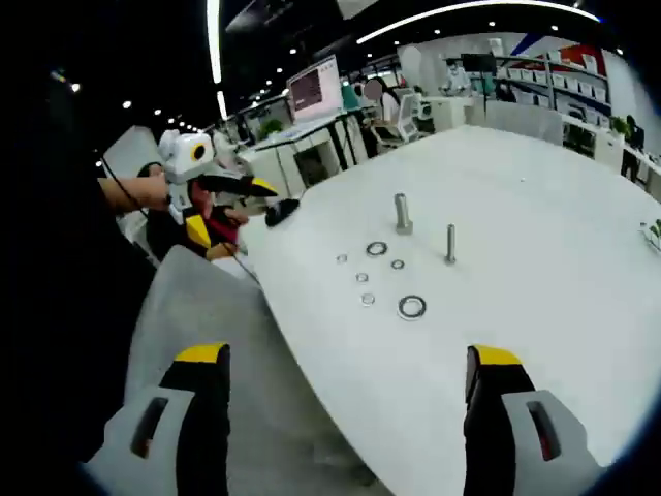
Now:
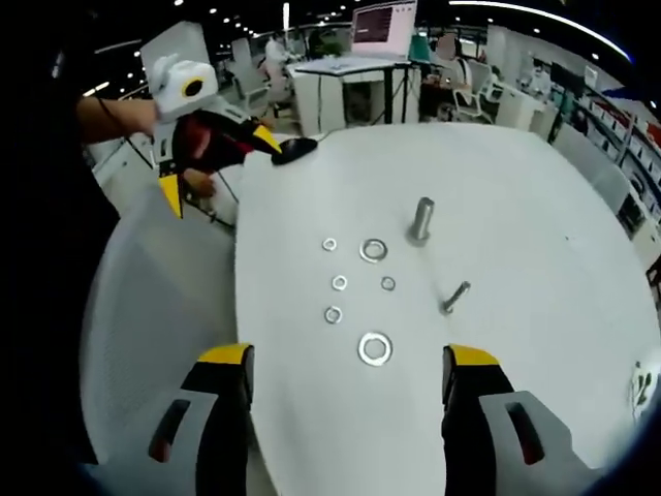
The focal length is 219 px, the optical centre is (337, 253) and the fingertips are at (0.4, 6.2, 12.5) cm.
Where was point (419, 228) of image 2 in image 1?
[403, 220]
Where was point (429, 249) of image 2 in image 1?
[416, 232]
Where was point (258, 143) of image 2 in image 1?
[259, 190]
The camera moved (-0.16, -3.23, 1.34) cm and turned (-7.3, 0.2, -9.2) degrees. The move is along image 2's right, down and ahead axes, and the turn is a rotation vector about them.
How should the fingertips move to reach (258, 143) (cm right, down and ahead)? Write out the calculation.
Match in image 1: (259, 190)
Lens distortion: too large to triangulate
Depth ≈ 23.9 cm
Right of the camera ≈ -10.0 cm
Down from the camera ≈ -13.9 cm
Offset = (right, down, depth) - fingertips = (-10.0, -13.9, 23.9) - (0.4, 6.2, 12.5) = (-10.4, -20.1, 11.4) cm
Between the fingers? no
